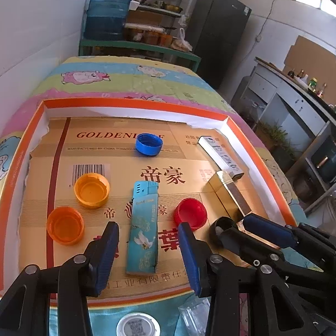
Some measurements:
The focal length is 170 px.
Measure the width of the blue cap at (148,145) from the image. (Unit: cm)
3.0 cm
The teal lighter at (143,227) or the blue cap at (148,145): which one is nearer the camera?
The teal lighter
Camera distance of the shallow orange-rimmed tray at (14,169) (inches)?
4.7 in
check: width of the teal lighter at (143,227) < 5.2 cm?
Yes
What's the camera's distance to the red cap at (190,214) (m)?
0.157 m
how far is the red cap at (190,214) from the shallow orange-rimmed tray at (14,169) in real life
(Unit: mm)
171 mm
